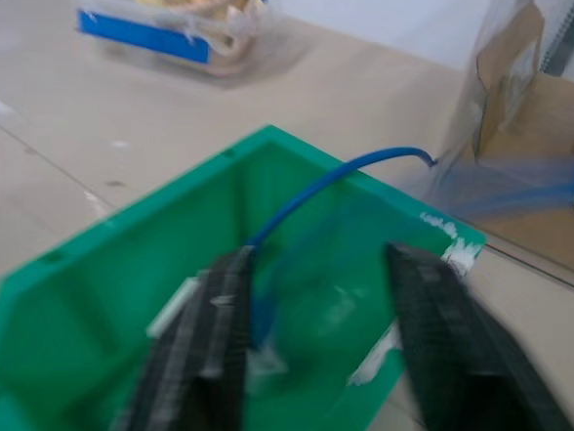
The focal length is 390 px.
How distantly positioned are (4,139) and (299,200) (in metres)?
0.296

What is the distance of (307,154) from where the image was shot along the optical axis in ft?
0.621

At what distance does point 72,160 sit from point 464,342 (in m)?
0.326

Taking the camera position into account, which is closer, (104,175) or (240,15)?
(104,175)

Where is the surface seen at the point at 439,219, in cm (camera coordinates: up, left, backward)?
(-0.2, -6.5, -16.5)

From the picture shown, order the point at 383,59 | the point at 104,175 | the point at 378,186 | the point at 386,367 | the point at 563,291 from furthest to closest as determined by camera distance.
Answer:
1. the point at 383,59
2. the point at 104,175
3. the point at 563,291
4. the point at 378,186
5. the point at 386,367

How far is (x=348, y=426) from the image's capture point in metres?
0.106

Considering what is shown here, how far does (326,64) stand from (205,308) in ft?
1.456

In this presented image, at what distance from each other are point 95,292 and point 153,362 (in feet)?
0.337

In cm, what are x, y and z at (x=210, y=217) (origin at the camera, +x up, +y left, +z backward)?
(-0.1, 3.6, -18.0)

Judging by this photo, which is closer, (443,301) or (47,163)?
(443,301)

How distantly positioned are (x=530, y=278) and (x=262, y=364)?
0.179 metres

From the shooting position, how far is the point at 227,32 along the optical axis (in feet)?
1.191

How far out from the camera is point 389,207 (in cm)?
17.6

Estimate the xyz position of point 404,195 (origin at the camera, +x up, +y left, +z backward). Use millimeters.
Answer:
(9, -53, -175)

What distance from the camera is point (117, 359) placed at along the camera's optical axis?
0.173 m

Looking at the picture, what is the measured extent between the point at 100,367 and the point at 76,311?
1.51 inches

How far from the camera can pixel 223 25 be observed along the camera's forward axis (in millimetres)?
364

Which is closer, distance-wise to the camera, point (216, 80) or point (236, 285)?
point (236, 285)

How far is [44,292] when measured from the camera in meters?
0.130

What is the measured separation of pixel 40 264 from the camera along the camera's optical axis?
0.428 ft

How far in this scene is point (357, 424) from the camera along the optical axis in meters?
0.106

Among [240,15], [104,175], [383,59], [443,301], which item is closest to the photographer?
[443,301]
